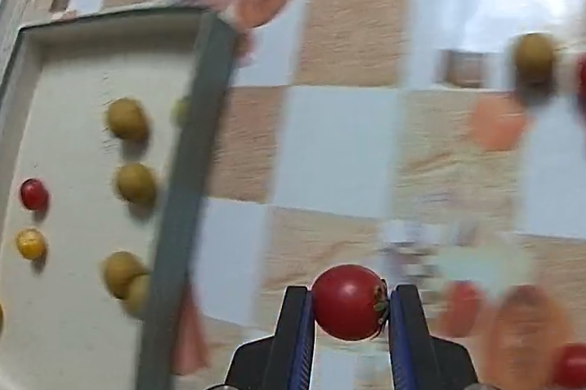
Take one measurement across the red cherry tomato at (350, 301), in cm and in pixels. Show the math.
Physical size ≈ 2.0 cm
Endpoints: (347, 263), (354, 341)
Apparent size = √((354 − 347)² + (341 − 263)²) = 78 px
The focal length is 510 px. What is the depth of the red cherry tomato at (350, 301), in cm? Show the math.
Distance = focal length × physical size / apparent size = 510 × 2.0 / 78 = 13.1 cm
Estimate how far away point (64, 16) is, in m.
0.368
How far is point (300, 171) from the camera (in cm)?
26.3
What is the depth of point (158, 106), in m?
0.302
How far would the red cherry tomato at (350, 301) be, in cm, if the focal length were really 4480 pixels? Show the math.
Distance = focal length × physical size / apparent size = 4480 × 2.0 / 78 = 114.9 cm
